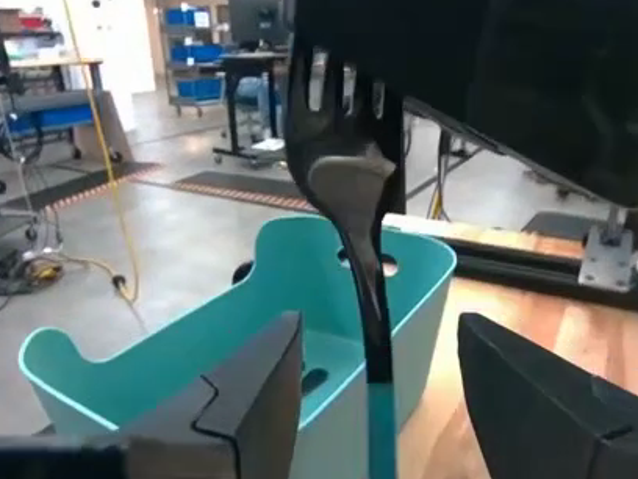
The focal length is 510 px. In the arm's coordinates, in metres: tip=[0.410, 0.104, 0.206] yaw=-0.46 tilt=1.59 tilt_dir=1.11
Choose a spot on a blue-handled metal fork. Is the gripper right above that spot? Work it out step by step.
Blue-handled metal fork: at (354, 226)
Spot straight below the gripper: (382, 332)
Offset right in the picture ≈ -0.007 m
Offset up in the picture ≈ 0.013 m
Picture right, in the arm's axes = (cos(yaw), sin(yaw)) = (cos(-0.46), sin(-0.46)) = (0.896, -0.444)
Picture up, in the arm's axes = (-sin(yaw), cos(yaw)) = (0.444, 0.896)
Move = offset right × picture right + offset up × picture up = -0.007 × (0.896, -0.444) + 0.013 × (0.444, 0.896) = (-0.001, 0.015) m
Target = tip + move = (0.410, 0.104) + (-0.001, 0.015) = (0.409, 0.119) m
Distance to move = √((-0.001)² + 0.015²) = 0.015 m
Lined up (within 0.02 m)? 0.015 < 0.02, so yes
